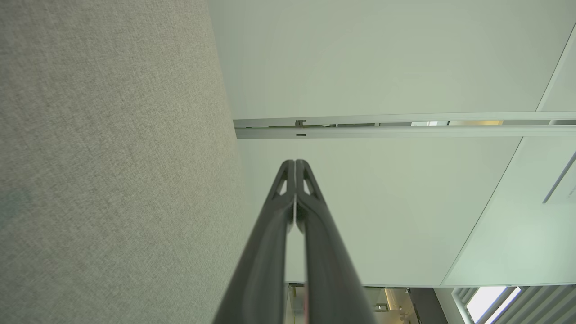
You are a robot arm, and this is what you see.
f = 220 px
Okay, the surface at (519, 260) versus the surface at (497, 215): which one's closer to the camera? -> surface at (497, 215)
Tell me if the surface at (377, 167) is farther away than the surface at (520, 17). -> yes
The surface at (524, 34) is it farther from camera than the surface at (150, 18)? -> yes
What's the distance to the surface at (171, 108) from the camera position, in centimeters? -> 23.4
